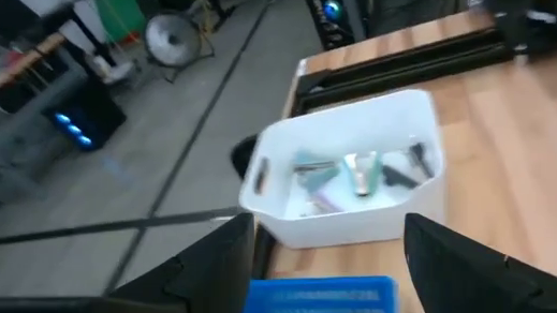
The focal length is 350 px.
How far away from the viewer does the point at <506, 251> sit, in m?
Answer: 0.28
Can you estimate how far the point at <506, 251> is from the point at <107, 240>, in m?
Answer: 2.19
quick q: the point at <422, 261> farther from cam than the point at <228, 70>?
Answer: no
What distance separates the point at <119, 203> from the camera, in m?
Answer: 2.35
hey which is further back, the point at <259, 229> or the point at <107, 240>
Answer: point at <107, 240>
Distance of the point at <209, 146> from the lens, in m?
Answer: 2.40
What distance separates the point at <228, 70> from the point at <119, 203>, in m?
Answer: 1.59
